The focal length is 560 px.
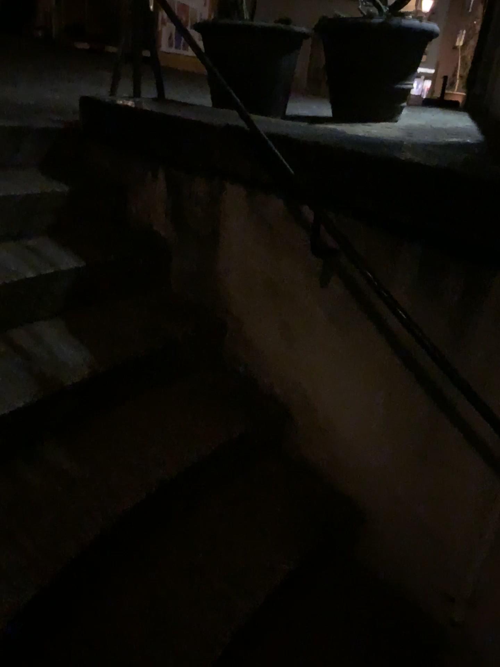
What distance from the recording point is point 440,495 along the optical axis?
144 centimetres

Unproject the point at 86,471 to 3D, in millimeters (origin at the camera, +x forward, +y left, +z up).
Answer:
(1404, 413, -367)

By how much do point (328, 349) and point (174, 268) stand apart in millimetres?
747

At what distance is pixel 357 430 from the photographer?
5.24 ft

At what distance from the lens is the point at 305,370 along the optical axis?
169 centimetres

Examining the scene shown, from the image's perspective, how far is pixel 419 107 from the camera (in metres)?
3.38

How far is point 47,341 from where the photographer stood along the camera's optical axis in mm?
1631

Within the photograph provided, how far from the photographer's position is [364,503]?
1639mm

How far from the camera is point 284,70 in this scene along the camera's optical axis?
7.68ft

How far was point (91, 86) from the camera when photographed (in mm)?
4117

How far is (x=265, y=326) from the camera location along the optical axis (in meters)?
1.77

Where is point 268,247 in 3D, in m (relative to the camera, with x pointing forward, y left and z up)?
(1.69, -0.06, 0.24)

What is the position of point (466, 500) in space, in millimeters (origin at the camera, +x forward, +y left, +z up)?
(1387, -542, -435)

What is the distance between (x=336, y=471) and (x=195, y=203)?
1.00 m
